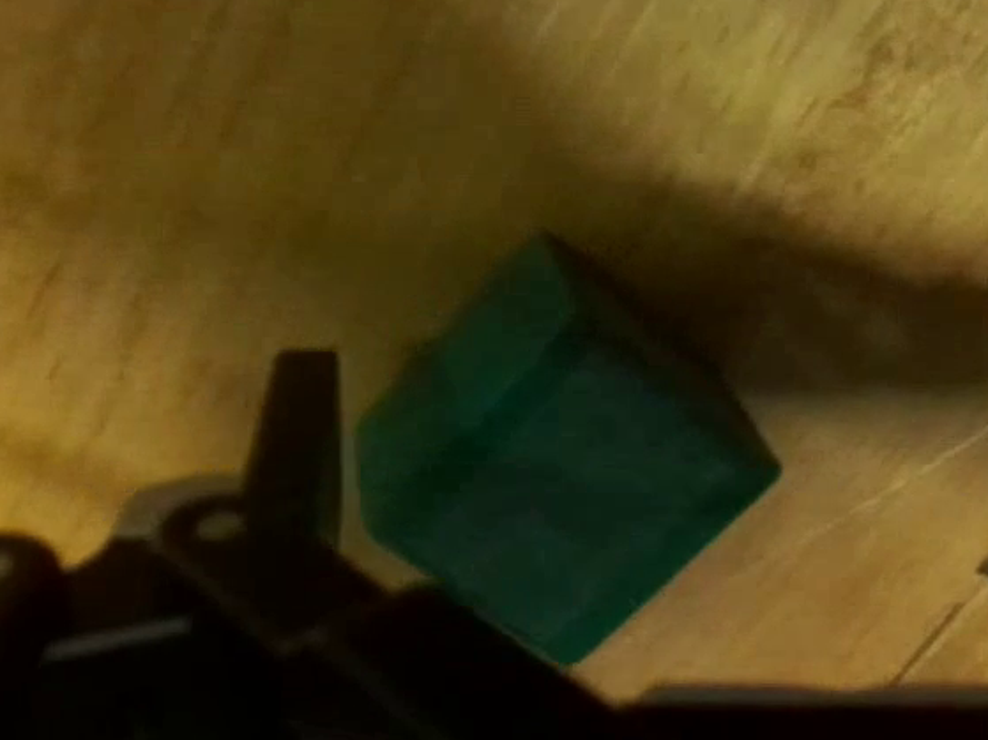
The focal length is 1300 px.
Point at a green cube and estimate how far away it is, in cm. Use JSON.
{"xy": [570, 479], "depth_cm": 14.7}
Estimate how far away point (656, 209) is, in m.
0.169
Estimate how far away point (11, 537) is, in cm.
11.1
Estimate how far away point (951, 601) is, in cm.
19.4
